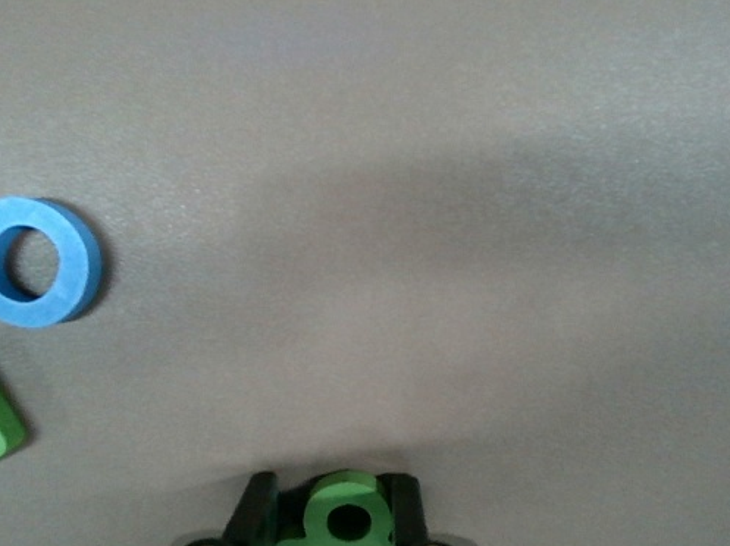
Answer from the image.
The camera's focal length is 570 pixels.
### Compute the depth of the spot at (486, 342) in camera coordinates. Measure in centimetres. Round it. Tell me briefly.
The distance from the camera to the spot at (486, 342) is 15 cm.

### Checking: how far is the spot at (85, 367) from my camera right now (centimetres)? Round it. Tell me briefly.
The estimated depth of the spot at (85, 367) from the camera is 15 cm.

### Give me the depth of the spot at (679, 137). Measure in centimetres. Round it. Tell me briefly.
The distance from the camera to the spot at (679, 137) is 15 cm.

